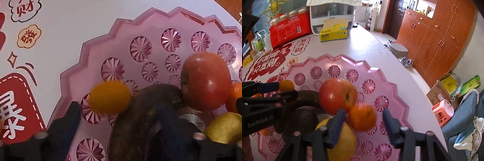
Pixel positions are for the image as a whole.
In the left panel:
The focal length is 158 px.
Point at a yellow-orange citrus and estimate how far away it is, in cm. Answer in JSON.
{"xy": [110, 96], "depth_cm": 12.5}
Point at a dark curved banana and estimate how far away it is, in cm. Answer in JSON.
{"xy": [131, 135], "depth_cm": 11.8}
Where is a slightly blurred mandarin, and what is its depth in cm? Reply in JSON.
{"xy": [240, 94], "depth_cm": 13.6}
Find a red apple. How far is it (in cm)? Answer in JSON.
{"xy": [206, 81], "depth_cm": 13.6}
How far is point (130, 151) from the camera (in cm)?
11.1
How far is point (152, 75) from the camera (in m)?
0.184
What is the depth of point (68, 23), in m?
0.260
